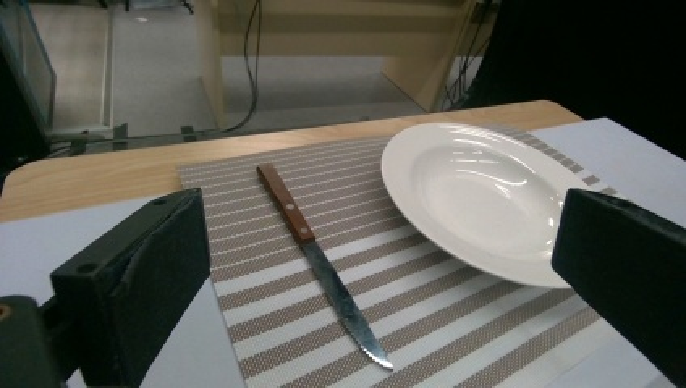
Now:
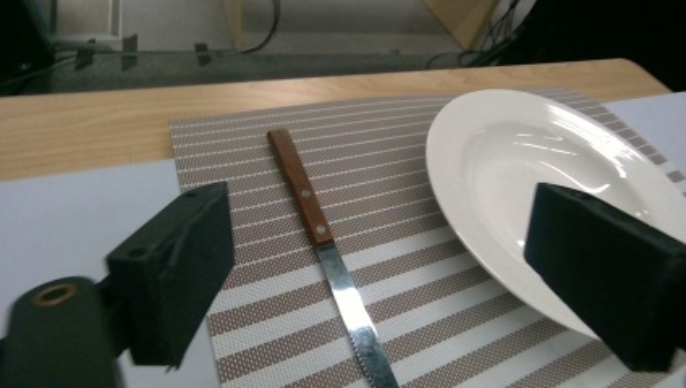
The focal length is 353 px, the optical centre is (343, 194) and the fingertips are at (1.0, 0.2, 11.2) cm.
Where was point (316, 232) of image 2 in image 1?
[300, 233]
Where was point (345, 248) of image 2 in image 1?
[325, 245]
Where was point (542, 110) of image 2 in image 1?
[468, 133]
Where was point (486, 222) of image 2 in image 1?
[437, 218]
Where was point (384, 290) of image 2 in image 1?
[359, 272]
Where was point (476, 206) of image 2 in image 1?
[427, 206]
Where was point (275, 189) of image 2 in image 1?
[266, 207]
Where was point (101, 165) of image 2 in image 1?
[122, 203]
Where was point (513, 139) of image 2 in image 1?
[450, 157]
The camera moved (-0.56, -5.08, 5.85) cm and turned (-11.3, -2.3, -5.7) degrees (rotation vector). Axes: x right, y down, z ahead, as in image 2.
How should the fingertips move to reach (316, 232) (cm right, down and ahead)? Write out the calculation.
Match in image 1: (300, 233)
Lens distortion: small
Corrected for the turn = (300, 233) rotated by (11.3, 2.3, 5.7) degrees = (314, 159)
Parallax in y = 159 - 232 = -73 px
Pixels from centre = 159 - 194 = -35 px
Depth = (focal length * move down - pixels from centre * move ahead) / parallax = (353 * (-5.08) - (-35) * 5.85) / (-73) = (-1793.24 - (-204.75)) / (-73) = -1588.49 / (-73) = 21.8 cm
Right of the camera = (x - centre x) * depth / focal length = (316 - 343) * 21.8 / 353 = -1.7 cm
Down from the camera = (y - centre y) * depth / focal length = (232 - 194) * 21.8 / 353 = 2.3 cm
From the fingertips = (right, down, depth) - fingertips = (-1.7, 2.3, 21.8) - (1.0, 0.2, 11.2) = (-2.7, 2.1, 10.6) cm
Is that point where the fingertips would close? no
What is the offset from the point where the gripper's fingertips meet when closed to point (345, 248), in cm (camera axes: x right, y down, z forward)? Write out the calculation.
Match in image 1: (325, 245)
Lens distortion: small
Corrected for the turn = (325, 245) rotated by (11.3, 2.3, 5.7) degrees = (338, 174)
Parallax in y = 174 - 248 = -74 px
Pixels from centre = 174 - 194 = -20 px
Depth = (focal length * move down - pixels from centre * move ahead) / parallax = (353 * (-5.08) - (-20) * 5.85) / (-74) = (-1793.24 - (-117)) / (-74) = -1676.24 / (-74) = 22.7 cm
Right of the camera = (x - centre x) * depth / focal length = (345 - 343) * 22.7 / 353 = 0.1 cm
Down from the camera = (y - centre y) * depth / focal length = (248 - 194) * 22.7 / 353 = 3.5 cm
From the fingertips = (right, down, depth) - fingertips = (0.1, 3.5, 22.7) - (1.0, 0.2, 11.2) = (-0.9, 3.3, 11.5) cm
Is that point where the fingertips would close? no
